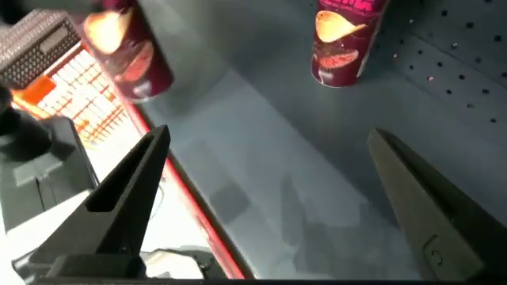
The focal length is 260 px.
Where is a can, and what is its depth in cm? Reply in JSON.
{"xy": [347, 18], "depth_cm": 24.9}
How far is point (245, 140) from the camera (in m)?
0.318
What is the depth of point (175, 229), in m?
1.107
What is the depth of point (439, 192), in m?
0.084
